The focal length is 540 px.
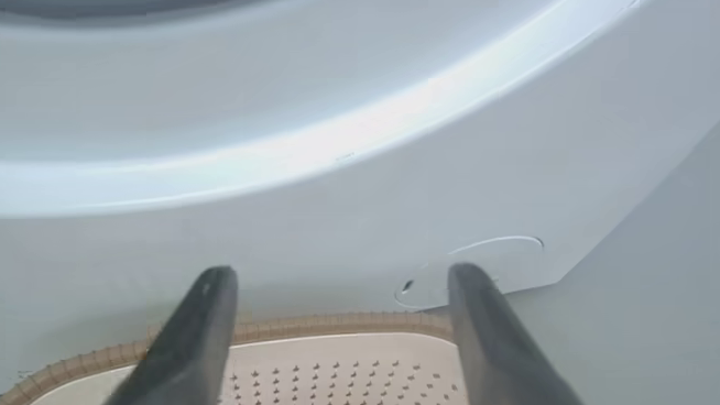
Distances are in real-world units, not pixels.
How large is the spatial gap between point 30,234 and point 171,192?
68 millimetres

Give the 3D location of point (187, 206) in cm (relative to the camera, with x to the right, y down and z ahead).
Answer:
(-8.3, 0.2, 26.0)

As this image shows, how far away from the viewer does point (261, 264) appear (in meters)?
0.319

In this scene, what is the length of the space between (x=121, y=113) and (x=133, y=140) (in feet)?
0.050

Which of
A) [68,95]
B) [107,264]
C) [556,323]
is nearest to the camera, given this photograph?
[68,95]

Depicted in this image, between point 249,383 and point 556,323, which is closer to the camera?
point 249,383

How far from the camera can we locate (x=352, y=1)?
215 millimetres

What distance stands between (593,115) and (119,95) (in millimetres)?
223

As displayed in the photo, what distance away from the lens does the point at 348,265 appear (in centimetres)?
34.8

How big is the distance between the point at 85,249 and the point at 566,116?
0.815 feet

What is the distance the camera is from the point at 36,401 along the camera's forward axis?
0.271m

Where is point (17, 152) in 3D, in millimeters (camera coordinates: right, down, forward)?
(-147, -21, 230)

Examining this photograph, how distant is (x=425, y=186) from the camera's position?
293 millimetres

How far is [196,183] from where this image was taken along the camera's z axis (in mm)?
257

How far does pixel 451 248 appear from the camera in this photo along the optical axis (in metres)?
0.361

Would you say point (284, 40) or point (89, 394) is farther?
point (89, 394)

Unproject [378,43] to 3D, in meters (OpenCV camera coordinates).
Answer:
(0.007, -0.067, 0.235)

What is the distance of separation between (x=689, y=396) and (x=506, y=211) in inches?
11.53

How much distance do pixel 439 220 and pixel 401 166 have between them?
67mm

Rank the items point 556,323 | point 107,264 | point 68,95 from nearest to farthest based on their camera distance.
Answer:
point 68,95 < point 107,264 < point 556,323

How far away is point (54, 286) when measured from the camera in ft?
0.951

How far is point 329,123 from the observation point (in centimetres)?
26.0

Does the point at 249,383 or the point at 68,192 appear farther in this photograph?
the point at 249,383
